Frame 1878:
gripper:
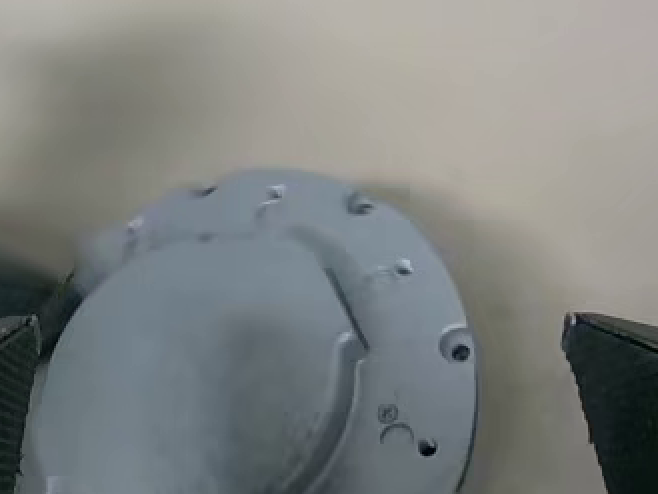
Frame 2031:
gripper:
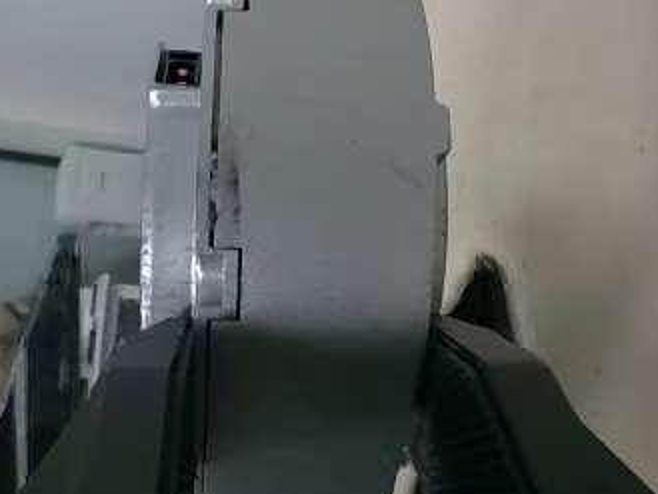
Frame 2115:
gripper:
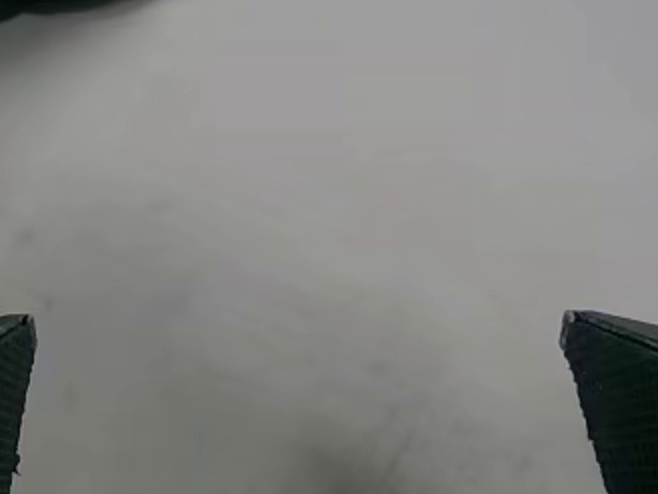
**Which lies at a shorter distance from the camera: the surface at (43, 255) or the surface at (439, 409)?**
surface at (439, 409)

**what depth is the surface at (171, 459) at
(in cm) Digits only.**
15.7

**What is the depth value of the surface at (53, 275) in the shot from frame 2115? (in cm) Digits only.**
18.8

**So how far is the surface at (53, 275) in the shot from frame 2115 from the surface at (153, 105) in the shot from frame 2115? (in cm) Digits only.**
6.7

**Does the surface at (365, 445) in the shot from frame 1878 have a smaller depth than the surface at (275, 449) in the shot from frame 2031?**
No

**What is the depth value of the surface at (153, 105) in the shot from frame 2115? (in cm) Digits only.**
23.0

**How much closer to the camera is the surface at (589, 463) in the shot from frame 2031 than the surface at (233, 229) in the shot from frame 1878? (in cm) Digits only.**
8.1

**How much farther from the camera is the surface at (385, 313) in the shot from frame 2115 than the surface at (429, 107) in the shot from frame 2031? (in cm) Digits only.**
8.3

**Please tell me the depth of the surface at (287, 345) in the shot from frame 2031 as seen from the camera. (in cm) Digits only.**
8.8

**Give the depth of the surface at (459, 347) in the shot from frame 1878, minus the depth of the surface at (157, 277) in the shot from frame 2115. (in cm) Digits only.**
-5.4

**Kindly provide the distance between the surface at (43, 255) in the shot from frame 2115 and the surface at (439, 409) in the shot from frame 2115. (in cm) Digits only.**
10.3

